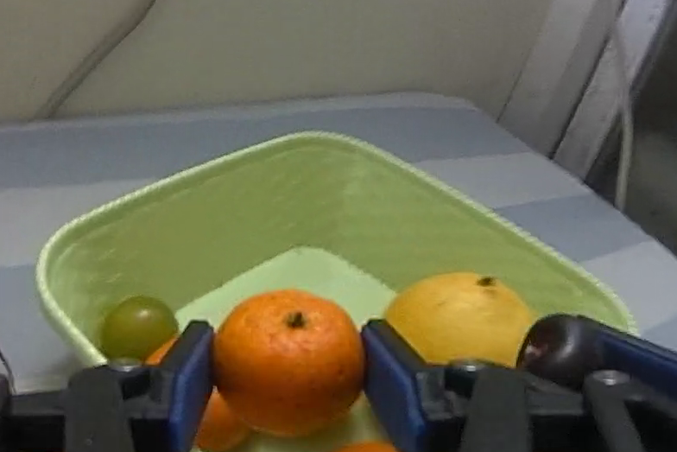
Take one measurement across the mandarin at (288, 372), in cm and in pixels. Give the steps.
Actual size ~ 3.2 cm
Edges: (288, 289), (288, 436)
Apparent size = 436 - 289 = 147 px
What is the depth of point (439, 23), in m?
0.481
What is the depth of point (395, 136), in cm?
43.2
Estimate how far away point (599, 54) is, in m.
0.540
